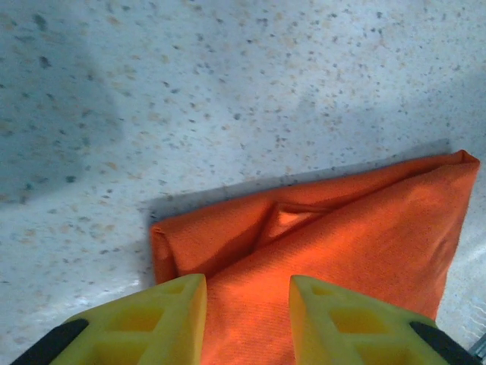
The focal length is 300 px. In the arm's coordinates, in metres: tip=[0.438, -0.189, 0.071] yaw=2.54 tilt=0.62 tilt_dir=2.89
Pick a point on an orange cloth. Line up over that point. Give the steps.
Orange cloth: at (375, 233)
Spot straight below the gripper: (191, 238)
Offset right in the picture ≈ 0.122 m
Offset up in the picture ≈ -0.026 m
Picture right, in the arm's axes = (cos(yaw), sin(yaw)) = (cos(2.54), sin(2.54)) = (-0.824, 0.566)
Picture up, in the arm's axes = (-sin(yaw), cos(yaw)) = (-0.566, -0.824)
Move = offset right × picture right + offset up × picture up = 0.122 × (-0.824, 0.566) + (-0.026) × (-0.566, -0.824) = (-0.086, 0.090) m
Goal = tip + move = (0.438, -0.189) + (-0.086, 0.090) = (0.352, -0.099) m
Length of the move = √((-0.086)² + 0.090²) = 0.124 m
Already lined up (within 0.02 m)? 0.124 ≥ 0.02, so no
